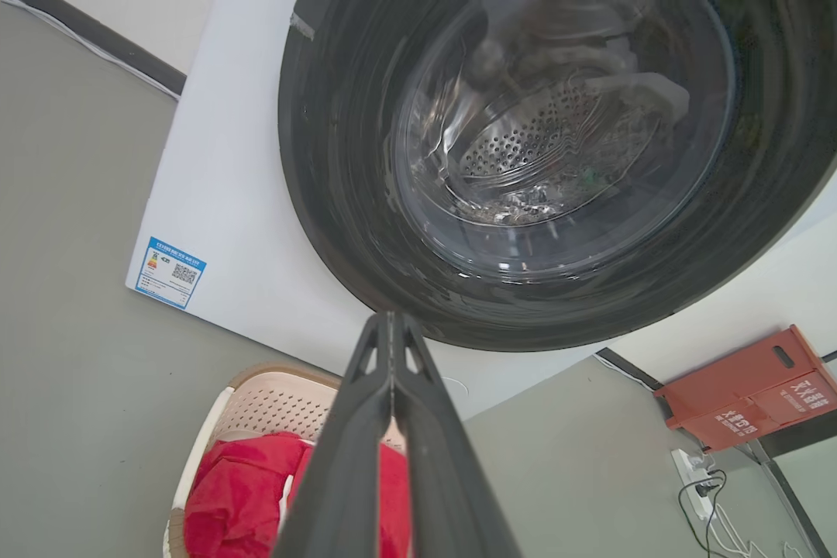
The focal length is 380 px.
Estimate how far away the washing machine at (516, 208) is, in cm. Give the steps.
Real size: about 65.7 cm
Edge pixels: (146, 208), (807, 208)
Apparent size = 807 - 146 = 661 px
Depth = focal length * real size / apparent size = 380 * 65.7 / 661 = 37.8 cm
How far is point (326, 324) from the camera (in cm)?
52.1
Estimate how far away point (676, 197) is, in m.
0.373
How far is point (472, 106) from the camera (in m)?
0.351
